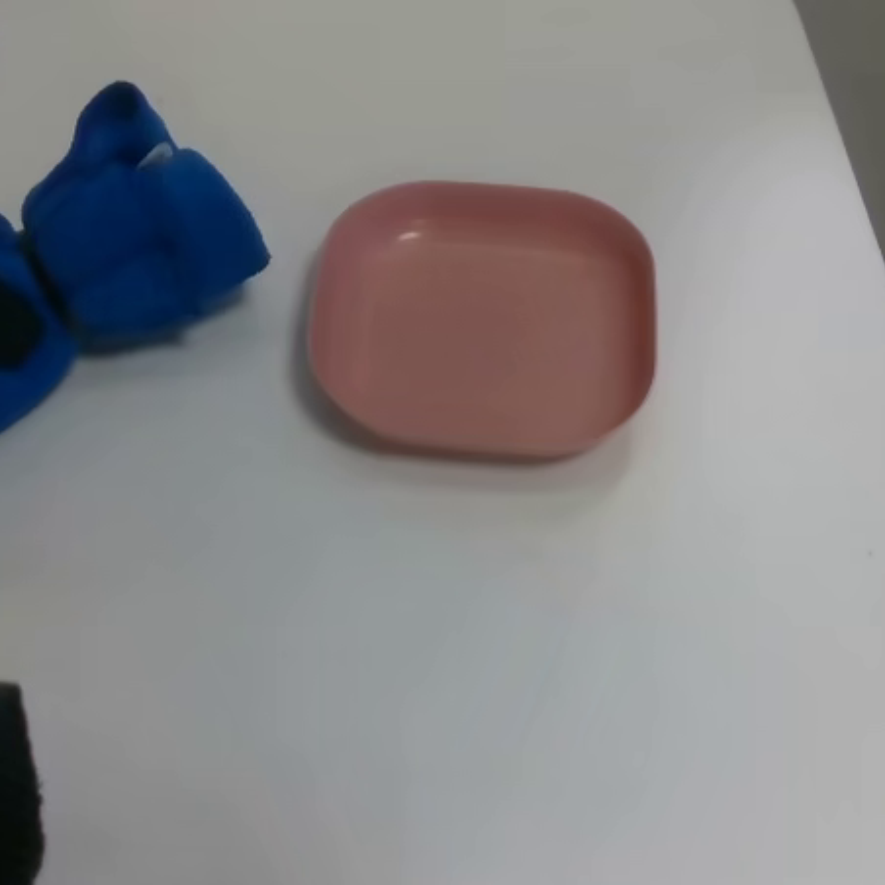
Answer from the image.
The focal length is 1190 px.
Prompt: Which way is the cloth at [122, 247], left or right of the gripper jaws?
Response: Left.

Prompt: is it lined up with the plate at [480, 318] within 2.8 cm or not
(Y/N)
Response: N.

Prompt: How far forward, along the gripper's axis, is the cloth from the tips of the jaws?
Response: 35.2 cm.

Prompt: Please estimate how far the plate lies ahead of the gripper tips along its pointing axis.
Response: 40.4 cm.

